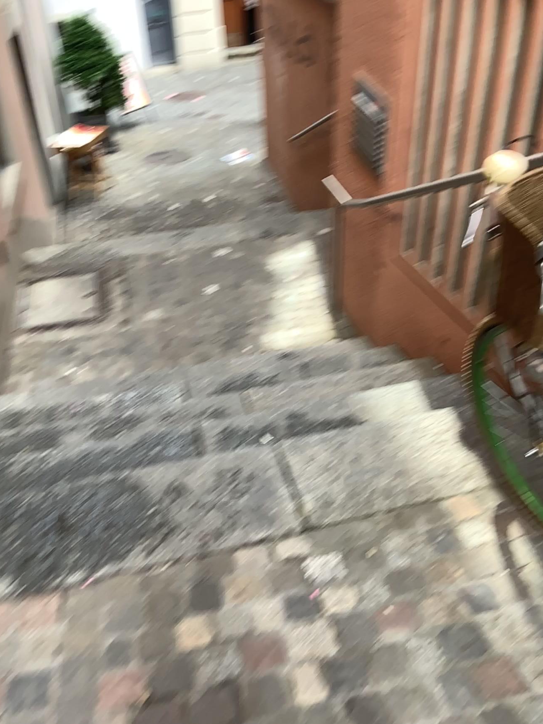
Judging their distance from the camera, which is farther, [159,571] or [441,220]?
[441,220]

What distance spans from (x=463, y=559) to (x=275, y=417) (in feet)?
3.24

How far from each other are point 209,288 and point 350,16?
6.44 ft

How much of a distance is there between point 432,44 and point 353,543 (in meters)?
1.90

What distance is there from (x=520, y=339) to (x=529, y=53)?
47.0 inches

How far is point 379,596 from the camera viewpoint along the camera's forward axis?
1.71m

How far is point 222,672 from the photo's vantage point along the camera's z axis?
61.3 inches

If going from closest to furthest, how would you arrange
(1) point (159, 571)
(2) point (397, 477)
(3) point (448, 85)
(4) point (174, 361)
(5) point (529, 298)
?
(5) point (529, 298), (1) point (159, 571), (2) point (397, 477), (3) point (448, 85), (4) point (174, 361)

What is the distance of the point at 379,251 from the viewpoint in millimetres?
3473

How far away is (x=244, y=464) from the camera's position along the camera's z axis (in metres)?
2.16

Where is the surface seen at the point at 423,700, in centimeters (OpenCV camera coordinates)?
(33, 74, 147)

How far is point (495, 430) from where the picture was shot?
2.28 meters

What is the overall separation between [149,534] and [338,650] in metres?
0.64

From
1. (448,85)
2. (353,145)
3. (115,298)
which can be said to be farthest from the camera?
(115,298)

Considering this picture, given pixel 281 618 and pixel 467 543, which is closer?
pixel 281 618

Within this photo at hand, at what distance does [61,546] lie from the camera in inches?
75.2

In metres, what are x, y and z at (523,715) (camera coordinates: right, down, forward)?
(0.53, 0.75, 1.43)

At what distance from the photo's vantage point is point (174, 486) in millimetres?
2095

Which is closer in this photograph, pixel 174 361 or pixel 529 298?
pixel 529 298

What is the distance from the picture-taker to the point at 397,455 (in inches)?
85.2

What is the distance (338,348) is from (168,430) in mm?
1391

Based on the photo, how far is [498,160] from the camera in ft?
6.32

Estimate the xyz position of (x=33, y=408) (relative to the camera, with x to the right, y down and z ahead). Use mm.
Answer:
(-1139, 222, 3194)
